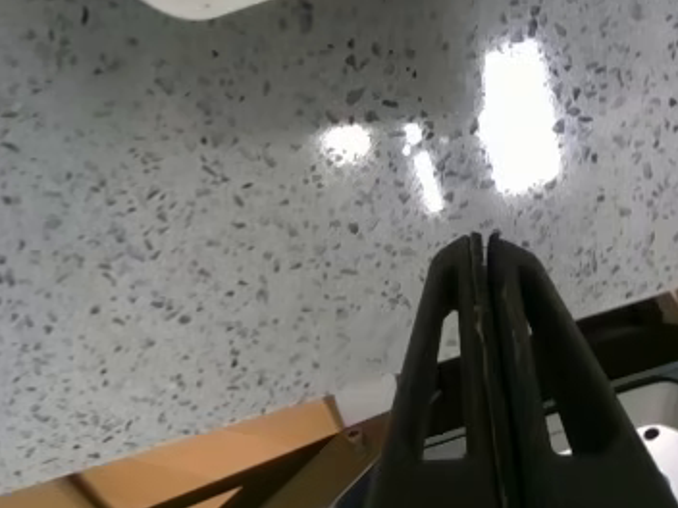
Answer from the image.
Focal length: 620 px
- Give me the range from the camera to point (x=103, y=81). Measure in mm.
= 165
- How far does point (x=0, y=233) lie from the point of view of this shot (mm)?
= 186
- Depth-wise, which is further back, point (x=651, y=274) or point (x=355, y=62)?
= point (x=651, y=274)
